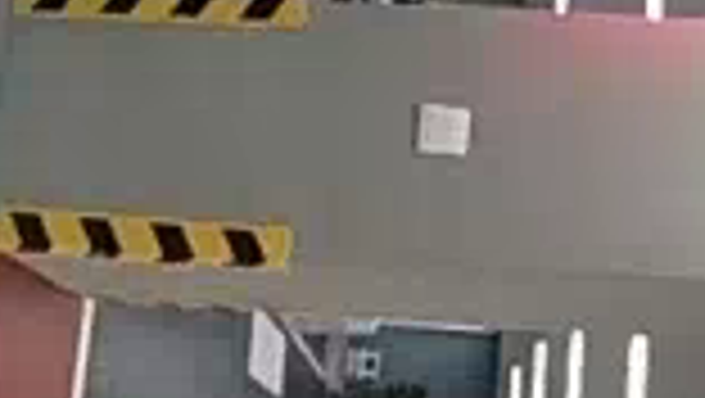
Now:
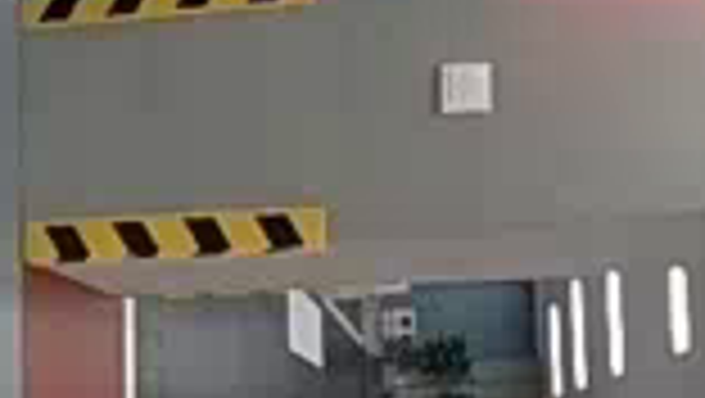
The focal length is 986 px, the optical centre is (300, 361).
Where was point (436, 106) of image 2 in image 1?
[413, 144]
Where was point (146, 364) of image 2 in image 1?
[98, 367]
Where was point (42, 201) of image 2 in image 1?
[10, 189]
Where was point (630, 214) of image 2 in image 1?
[598, 274]
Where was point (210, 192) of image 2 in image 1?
[180, 199]
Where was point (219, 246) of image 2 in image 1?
[182, 254]
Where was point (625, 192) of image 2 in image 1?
[590, 251]
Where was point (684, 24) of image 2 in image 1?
[665, 95]
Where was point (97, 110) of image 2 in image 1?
[78, 104]
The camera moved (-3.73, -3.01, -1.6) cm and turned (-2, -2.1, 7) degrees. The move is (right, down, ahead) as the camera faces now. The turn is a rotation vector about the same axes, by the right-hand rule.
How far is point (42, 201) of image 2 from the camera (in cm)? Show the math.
Same point in image 1: (10, 189)
Lens distortion: small
Without the rotation = (10, 189) rotated by (2, 2.1, -7) degrees = (26, 190)
Shift in x = 26 − 42 = -16 px
Pixels from centre = 26 − 300 = -274 px
Depth = (focal length × move right − pixels from centre × move ahead) ÷ shift = (986 × (-3.73) − (-274) × (-1.6)) ÷ (-16) = (-3677.78 − 438.4) ÷ (-16) = -4116.18 ÷ (-16) = 257.3 cm
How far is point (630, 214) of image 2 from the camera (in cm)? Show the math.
Same point in image 1: (598, 274)
Lens distortion: small
Without the rotation = (598, 274) rotated by (2, 2.1, -7) degrees = (624, 200)
Shift in y = 200 − 214 = -14 px
Pixels from centre = 200 − 361 = -161 px
Depth = (focal length × move down − pixels from centre × move ahead) ÷ shift = (986 × (-3.01) − (-161) × (-1.6)) ÷ (-14) = (-2967.86 − 257.6) ÷ (-14) = -3225.46 ÷ (-14) = 230.4 cm
